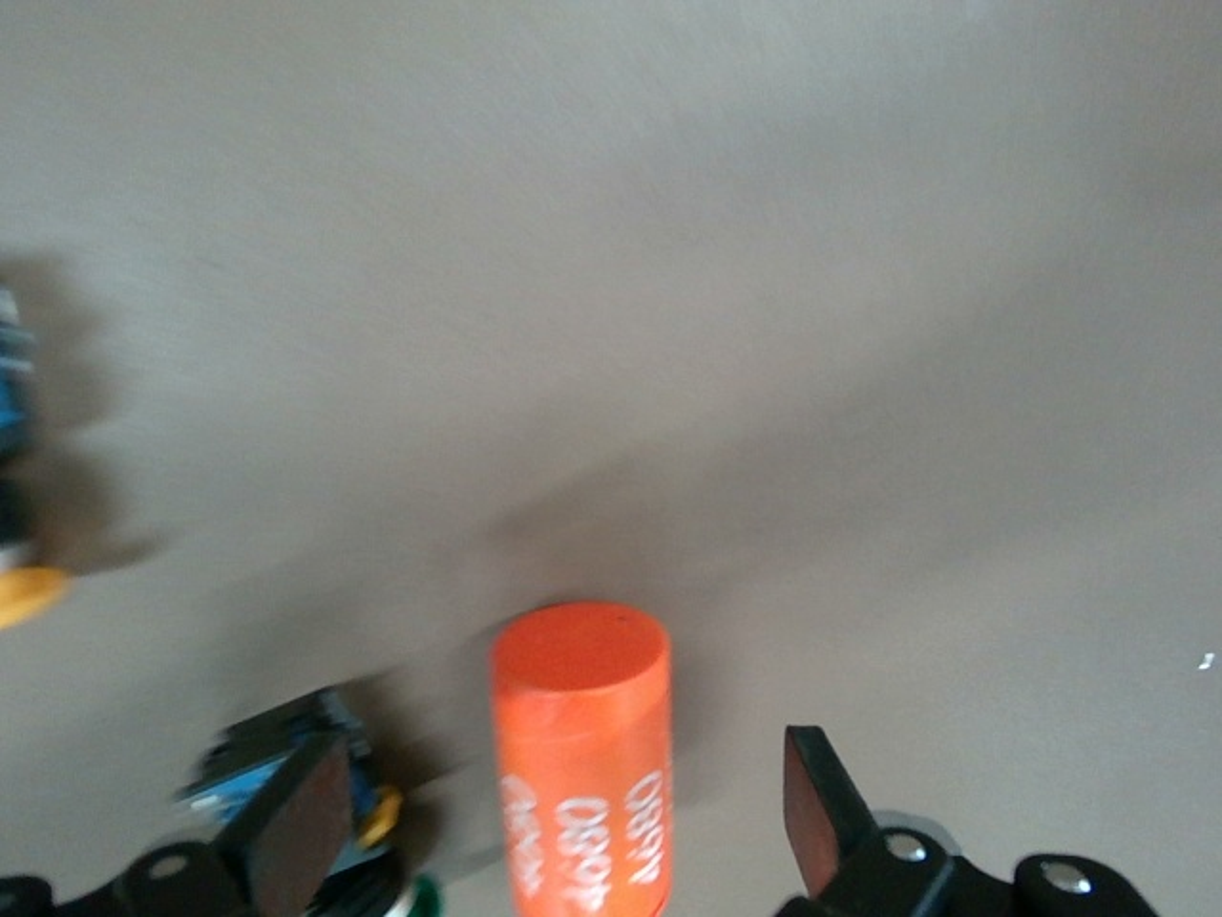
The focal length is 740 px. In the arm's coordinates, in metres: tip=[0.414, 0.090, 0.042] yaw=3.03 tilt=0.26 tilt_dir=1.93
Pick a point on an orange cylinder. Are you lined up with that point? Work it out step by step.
Orange cylinder: pixel (583, 784)
Where the gripper would land: (566, 703)
Offset right in the picture ≈ 0.002 m
Offset up in the picture ≈ -0.022 m
Picture right, in the arm's axes = (cos(yaw), sin(yaw)) = (cos(3.03), sin(3.03)) = (-0.994, 0.111)
Picture up, in the arm's axes = (-sin(yaw), cos(yaw)) = (-0.111, -0.994)
Move = offset right · picture right + offset up · picture up = 0.002 · (-0.994, 0.111) + (-0.022) · (-0.111, -0.994) = (0.000, 0.022) m
Goal = tip + move = (0.414, 0.090) + (0.000, 0.022) = (0.414, 0.112) m
Distance to move = √(0.000² + 0.022²) = 0.022 m
Lined up (within 0.02 m)? 0.022 ≥ 0.02, so no
